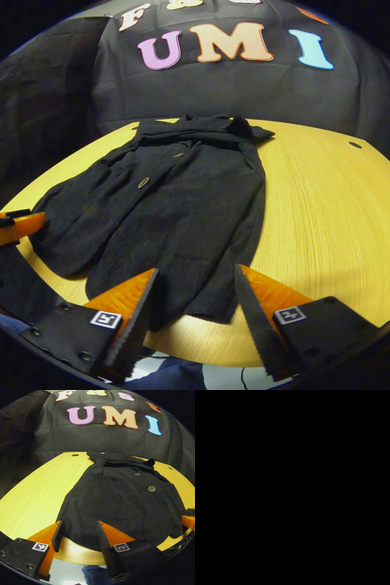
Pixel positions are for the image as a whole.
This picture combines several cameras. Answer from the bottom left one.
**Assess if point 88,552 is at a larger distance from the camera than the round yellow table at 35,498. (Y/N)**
N

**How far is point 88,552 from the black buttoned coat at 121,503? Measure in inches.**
Just about 5.1 inches.

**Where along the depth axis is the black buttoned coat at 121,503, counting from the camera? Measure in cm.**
Approximately 18.3 centimeters.

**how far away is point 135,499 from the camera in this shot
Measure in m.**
Somewhere near 0.195 meters.

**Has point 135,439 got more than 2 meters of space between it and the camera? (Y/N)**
N

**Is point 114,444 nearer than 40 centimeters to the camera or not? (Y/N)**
N

